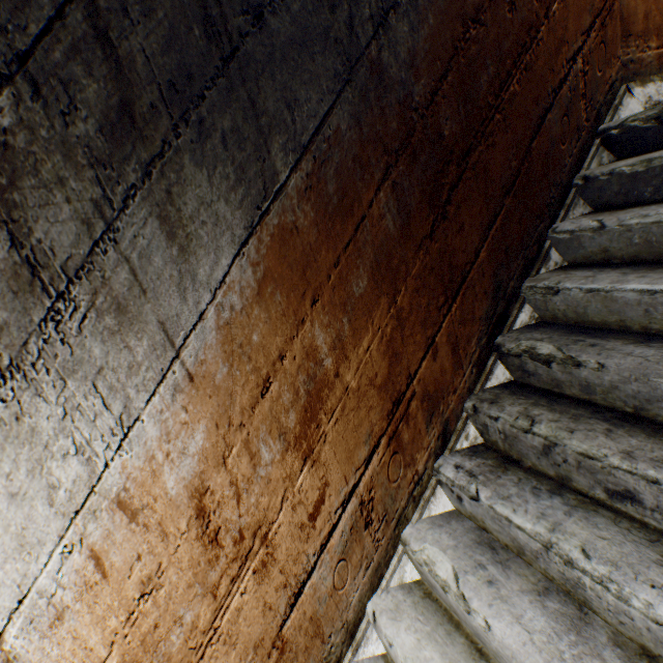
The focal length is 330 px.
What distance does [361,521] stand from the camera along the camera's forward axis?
128 centimetres

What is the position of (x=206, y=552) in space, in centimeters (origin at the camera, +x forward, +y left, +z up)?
(100, 38, -67)

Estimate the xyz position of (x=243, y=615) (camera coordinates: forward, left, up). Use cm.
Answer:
(109, 29, -94)

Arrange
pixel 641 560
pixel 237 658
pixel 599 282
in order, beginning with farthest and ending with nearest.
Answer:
pixel 599 282
pixel 237 658
pixel 641 560

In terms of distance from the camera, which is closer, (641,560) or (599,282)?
(641,560)

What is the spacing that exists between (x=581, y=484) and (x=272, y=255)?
1.26 metres

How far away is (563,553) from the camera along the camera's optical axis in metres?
0.99

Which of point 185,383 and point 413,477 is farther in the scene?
point 413,477

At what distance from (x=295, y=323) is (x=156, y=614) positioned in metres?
0.93

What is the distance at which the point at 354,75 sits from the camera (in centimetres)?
102

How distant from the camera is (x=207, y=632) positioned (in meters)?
1.04

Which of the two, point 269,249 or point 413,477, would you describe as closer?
point 269,249

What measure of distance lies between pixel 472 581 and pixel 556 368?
2.71ft

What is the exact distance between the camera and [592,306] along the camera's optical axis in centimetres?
132

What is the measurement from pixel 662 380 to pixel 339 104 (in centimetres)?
130

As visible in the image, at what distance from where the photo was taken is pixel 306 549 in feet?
3.85

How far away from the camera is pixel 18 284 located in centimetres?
72

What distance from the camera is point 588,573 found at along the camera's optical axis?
3.04 ft

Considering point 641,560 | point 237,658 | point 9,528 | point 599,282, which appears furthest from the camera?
point 599,282

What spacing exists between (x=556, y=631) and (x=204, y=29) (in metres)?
1.88

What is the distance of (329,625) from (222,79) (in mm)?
1848

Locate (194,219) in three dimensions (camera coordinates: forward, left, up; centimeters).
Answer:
(86, 36, 29)

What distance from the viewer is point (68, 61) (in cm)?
70
